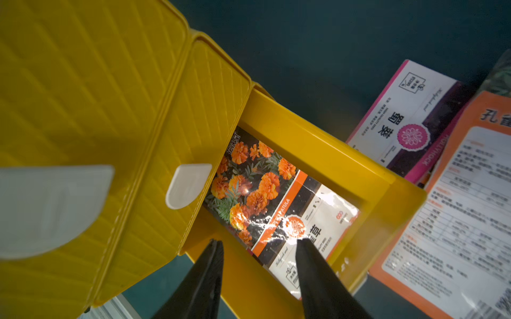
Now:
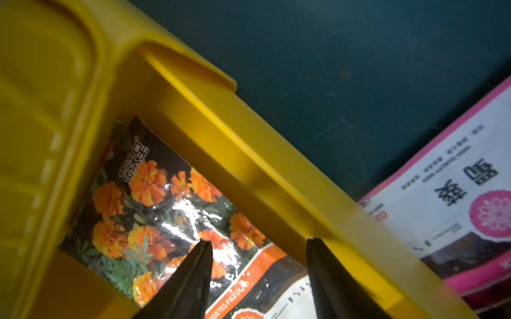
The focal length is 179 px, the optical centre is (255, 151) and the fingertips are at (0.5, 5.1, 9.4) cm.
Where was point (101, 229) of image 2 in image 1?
[216, 181]
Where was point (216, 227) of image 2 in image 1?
[272, 170]
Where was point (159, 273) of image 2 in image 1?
[243, 202]
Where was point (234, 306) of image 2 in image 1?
[284, 215]
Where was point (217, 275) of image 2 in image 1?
[273, 198]
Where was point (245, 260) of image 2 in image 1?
[287, 186]
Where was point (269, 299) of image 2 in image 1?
[302, 207]
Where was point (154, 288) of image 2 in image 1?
[241, 211]
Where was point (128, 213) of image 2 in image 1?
[230, 169]
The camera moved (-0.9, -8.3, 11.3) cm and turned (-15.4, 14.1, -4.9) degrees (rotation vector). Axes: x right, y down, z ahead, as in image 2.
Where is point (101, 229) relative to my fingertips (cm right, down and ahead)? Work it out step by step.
Match in image 1: (216, 181)
Lens distortion: small
With the camera's turn undone = (216, 181) rotated by (15.4, -14.1, 4.9) degrees = (166, 127)
Parallax in y = 127 - 229 = -102 px
Pixels from centre = 127 - 151 = -24 px
Depth = (focal length * move down - pixels from centre * move ahead) / parallax = (179 * (-8.3) - (-24) * 11.3) / (-102) = (-1485.7 - (-271.2)) / (-102) = -1214.5 / (-102) = 11.9 cm
Right of the camera ≈ -10.3 cm
Down from the camera ≈ 4.9 cm
From the fingertips = (right, down, depth) - fingertips = (-10.3, 4.9, 11.9) - (0.5, 5.1, 9.4) = (-10.8, -0.2, 2.5) cm
Would the fingertips close on that exact spot? no
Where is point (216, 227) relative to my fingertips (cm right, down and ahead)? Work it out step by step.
Match in image 1: (272, 170)
Lens distortion: small
With the camera's turn undone = (272, 170) rotated by (15.4, -14.1, 4.9) degrees = (228, 121)
Parallax in y = 121 - 227 = -106 px
Pixels from centre = 121 - 151 = -30 px
Depth = (focal length * move down - pixels from centre * move ahead) / parallax = (179 * (-8.3) - (-30) * 11.3) / (-106) = (-1485.7 - (-339)) / (-106) = -1146.7 / (-106) = 10.8 cm
Right of the camera ≈ -2.3 cm
Down from the camera ≈ 4.3 cm
From the fingertips = (right, down, depth) - fingertips = (-2.3, 4.3, 10.8) - (0.5, 5.1, 9.4) = (-2.8, -0.8, 1.4) cm
Would the fingertips close on that exact spot? no
